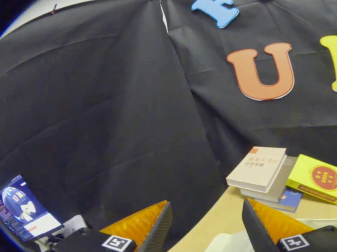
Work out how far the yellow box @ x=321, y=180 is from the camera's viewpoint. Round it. Roughly 32 centimeters
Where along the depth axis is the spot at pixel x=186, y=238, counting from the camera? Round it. Roughly 42 centimeters
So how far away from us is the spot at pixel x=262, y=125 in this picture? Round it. Roughly 73 centimeters
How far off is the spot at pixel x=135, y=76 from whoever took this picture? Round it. Roughly 79 centimeters
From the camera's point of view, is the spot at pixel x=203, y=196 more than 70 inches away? Nope
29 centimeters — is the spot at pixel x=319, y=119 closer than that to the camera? Nope
